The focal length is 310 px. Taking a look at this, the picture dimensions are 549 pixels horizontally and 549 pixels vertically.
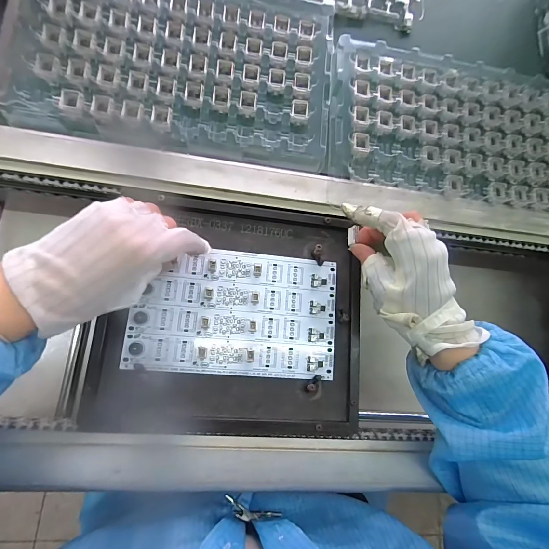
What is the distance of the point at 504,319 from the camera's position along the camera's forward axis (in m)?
0.480

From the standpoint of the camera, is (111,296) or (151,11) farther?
(151,11)

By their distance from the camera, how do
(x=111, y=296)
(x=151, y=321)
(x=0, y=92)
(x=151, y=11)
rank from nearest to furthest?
(x=111, y=296) < (x=151, y=321) < (x=0, y=92) < (x=151, y=11)

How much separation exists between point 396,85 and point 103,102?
0.337m

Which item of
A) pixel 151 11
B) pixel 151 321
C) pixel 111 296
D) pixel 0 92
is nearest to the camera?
pixel 111 296

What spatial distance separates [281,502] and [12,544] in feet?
3.225

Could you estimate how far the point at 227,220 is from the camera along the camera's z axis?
356 millimetres

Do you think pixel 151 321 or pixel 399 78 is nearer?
pixel 151 321

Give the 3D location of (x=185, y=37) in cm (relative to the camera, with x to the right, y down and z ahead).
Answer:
(-9.9, -26.7, 38.6)

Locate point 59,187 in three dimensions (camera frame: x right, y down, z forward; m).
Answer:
(-0.228, -0.090, 0.357)

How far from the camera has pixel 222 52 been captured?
38.5 cm

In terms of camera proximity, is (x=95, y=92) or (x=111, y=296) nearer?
(x=111, y=296)

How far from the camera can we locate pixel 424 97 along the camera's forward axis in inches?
15.40

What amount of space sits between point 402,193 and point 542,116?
9.14 inches

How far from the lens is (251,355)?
0.316m

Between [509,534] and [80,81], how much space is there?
596mm

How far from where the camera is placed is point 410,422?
354 millimetres

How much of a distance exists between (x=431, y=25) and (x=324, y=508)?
2.046 feet

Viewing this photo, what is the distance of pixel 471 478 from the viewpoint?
26.7 cm

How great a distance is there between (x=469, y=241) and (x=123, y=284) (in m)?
0.396

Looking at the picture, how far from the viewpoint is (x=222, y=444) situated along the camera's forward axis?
283 mm

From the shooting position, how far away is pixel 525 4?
0.479 metres

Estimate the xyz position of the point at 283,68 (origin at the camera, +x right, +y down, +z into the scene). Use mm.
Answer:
(13, -240, 387)
